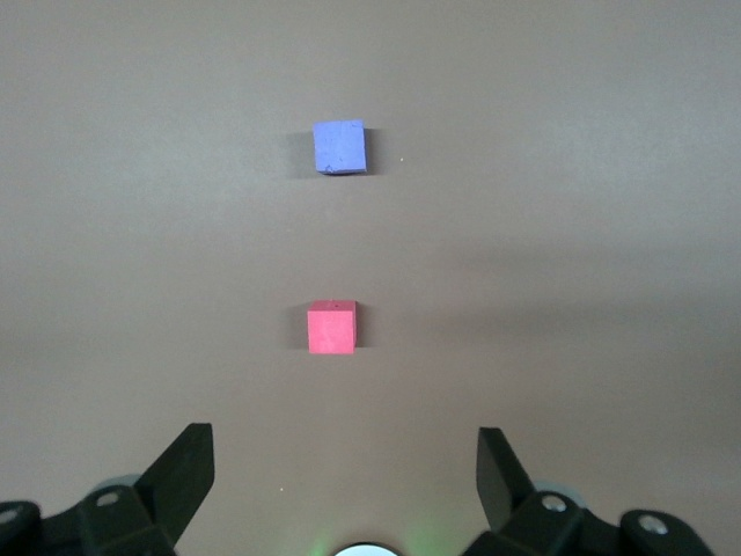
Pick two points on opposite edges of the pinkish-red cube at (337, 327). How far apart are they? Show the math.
Actual size ≈ 6.6 cm
Edge pixels: (307, 327), (357, 327)
Size in pixels = 357 − 307 = 50 px
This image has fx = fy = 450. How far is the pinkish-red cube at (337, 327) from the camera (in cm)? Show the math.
Distance from the camera = focal length × actual size ÷ size in pixels = 450 × 6.6 ÷ 50 = 59.4 cm
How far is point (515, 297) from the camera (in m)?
0.64
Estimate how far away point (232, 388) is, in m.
0.67
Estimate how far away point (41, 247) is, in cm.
63.4
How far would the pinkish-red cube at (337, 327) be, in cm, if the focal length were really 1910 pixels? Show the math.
Distance from the camera = focal length × actual size ÷ size in pixels = 1910 × 6.6 ÷ 50 = 252.1 cm
